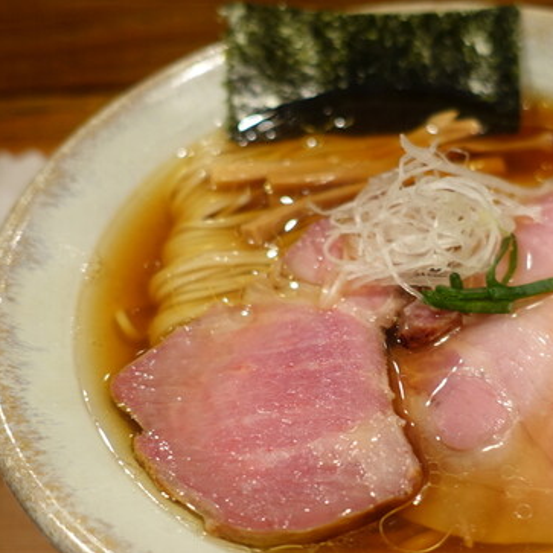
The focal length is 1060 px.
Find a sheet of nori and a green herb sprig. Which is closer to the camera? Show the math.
Sheet of nori: pixel (366, 67), depth: about 32.3 cm
Green herb sprig: pixel (492, 287), depth: about 25.0 cm
Depths: 25.0 < 32.3
Closer to the camera: green herb sprig
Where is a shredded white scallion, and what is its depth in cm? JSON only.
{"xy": [424, 223], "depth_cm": 26.4}
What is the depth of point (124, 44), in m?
0.402
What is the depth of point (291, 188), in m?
0.299
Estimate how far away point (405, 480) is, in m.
0.230
